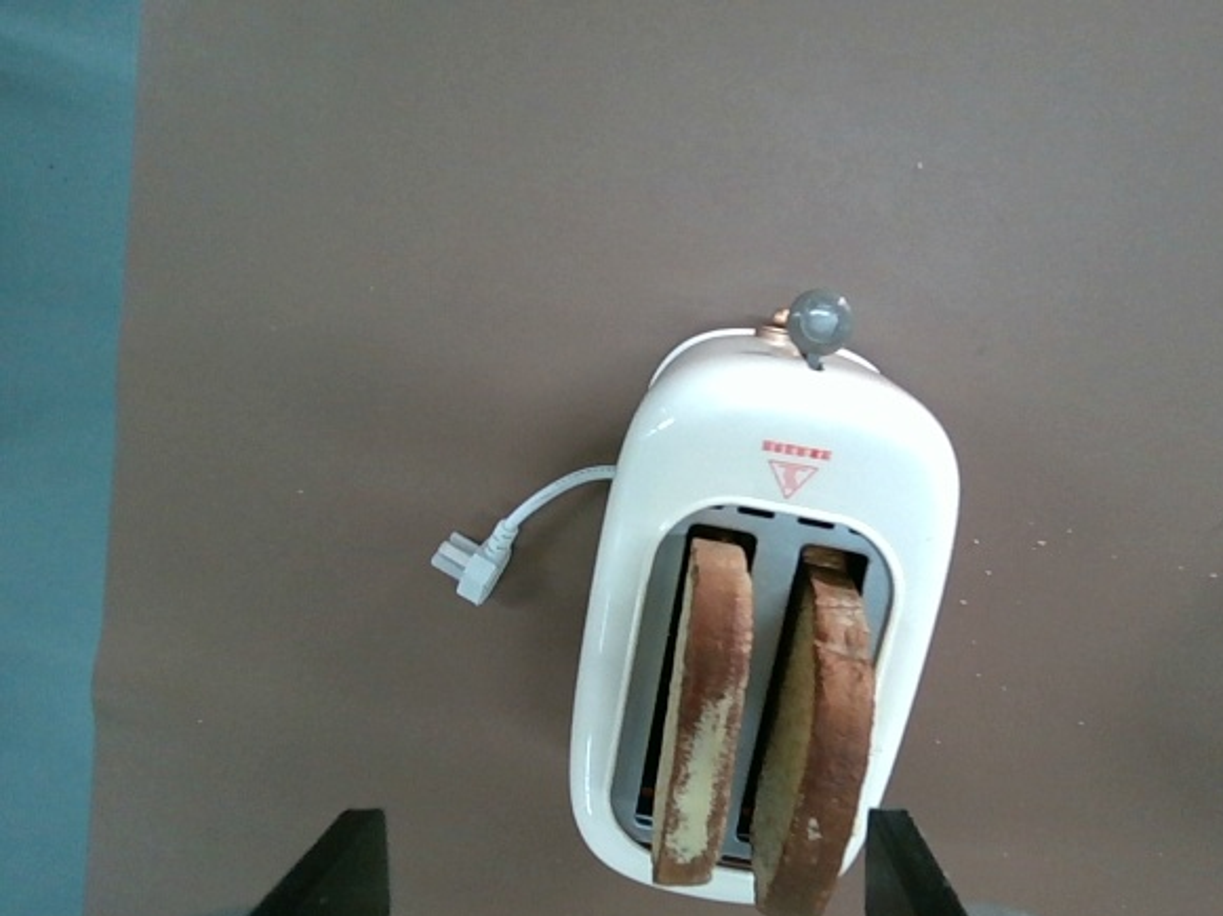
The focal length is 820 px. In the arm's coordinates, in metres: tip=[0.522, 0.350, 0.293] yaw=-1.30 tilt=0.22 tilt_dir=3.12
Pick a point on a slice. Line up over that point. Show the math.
Slice: pixel (712, 643)
Going straight down, the gripper lands at: (676, 571)
Gap right in the image ≈ 0.015 m
Gap up in the image ≈ 0.007 m, ignoring height (the point only appears below the landing spot because of the viewpoint)
Image right, in the arm's axes = (cos(yaw), sin(yaw)) = (cos(-1.30), sin(-1.30)) = (0.267, -0.964)
Image up, in the arm's axes = (-sin(yaw), cos(yaw)) = (0.964, 0.267)
Move = gap right × image right + gap up × image up = 0.015 × (0.267, -0.964) + 0.007 × (0.964, 0.267) = (0.011, -0.013) m
Goal = tip + move = (0.522, 0.350) + (0.011, -0.013) = (0.533, 0.337) m
Length of the move = √(0.011² + (-0.013)²) = 0.017 m
Lined up before the move (within 0.02 m)? 0.017 < 0.02, so yes
